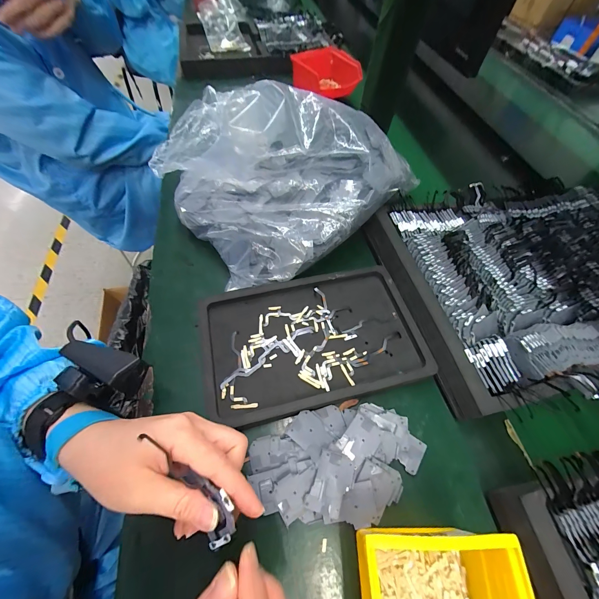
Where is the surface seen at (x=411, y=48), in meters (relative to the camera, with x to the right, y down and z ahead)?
(0.164, -0.366, 0.399)

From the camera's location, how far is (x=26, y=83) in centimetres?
60.4

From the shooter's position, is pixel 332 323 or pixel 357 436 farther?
pixel 332 323

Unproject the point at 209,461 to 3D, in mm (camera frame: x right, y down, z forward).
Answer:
(-59, 107, 181)

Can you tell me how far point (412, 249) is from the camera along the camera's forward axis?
358 mm

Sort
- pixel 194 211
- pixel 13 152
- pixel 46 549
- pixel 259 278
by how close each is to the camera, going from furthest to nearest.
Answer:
1. pixel 13 152
2. pixel 194 211
3. pixel 259 278
4. pixel 46 549

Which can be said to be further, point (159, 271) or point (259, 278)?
point (159, 271)

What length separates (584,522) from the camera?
213 millimetres

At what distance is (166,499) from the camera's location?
17.3cm

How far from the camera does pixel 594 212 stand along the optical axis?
42.5cm

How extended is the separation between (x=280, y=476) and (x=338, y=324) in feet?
0.56

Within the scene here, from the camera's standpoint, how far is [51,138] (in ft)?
2.19

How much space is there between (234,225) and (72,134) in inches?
25.62

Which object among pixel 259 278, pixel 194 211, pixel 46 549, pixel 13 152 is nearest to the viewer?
pixel 46 549

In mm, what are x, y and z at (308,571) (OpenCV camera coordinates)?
(7, 228, 230)

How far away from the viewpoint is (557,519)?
0.21 m

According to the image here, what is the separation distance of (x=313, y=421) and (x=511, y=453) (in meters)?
0.21

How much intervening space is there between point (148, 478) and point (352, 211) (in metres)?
0.33

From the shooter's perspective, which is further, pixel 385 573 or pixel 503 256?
pixel 503 256

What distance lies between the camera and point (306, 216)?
356 mm

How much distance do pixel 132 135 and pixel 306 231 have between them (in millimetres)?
835

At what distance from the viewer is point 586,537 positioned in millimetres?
206

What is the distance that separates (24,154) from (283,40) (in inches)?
42.79
